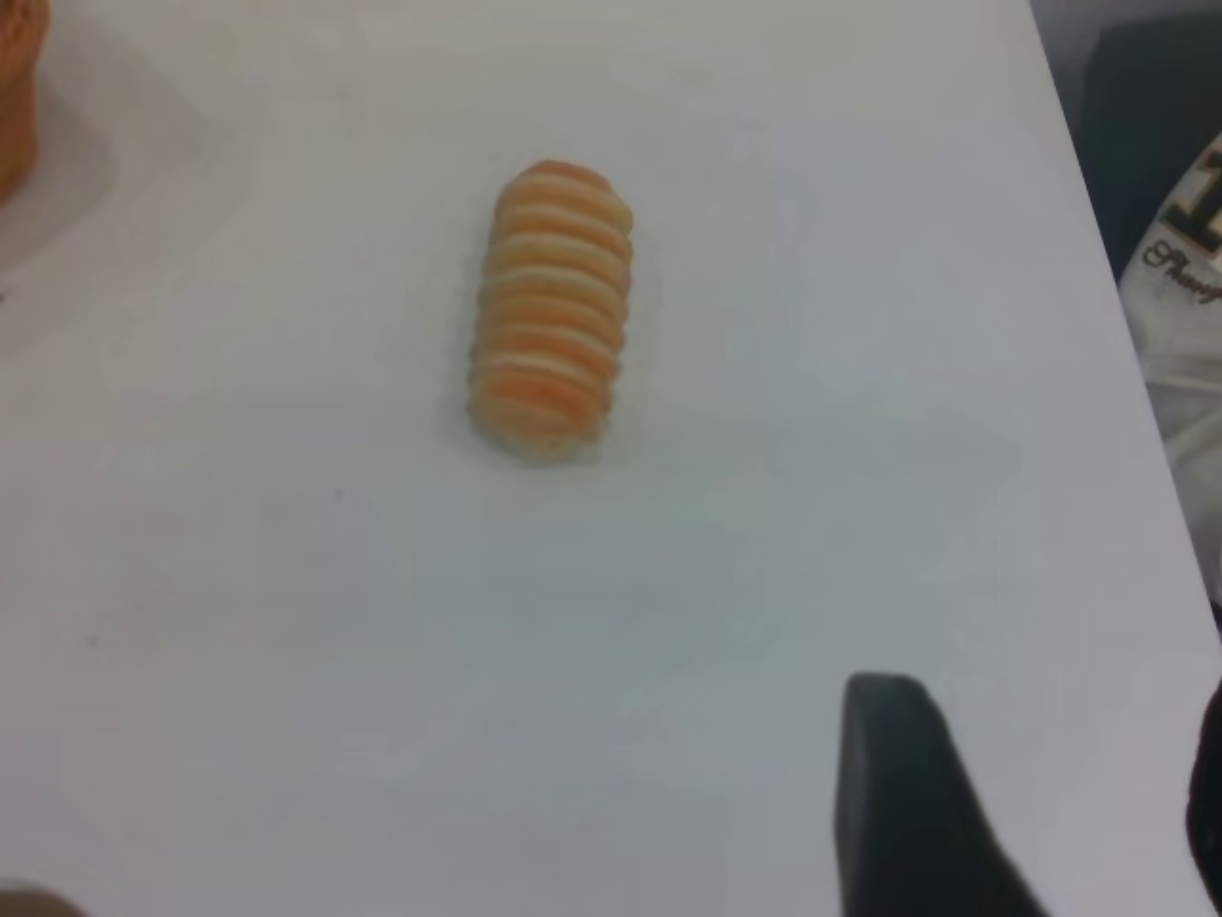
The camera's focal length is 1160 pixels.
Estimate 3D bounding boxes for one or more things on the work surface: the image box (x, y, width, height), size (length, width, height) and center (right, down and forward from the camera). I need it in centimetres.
- orange striped bread roll: [470, 160, 162, 300], [13.9, 6.0, 4.3], [-2.5, -6.3, 50.2] cm

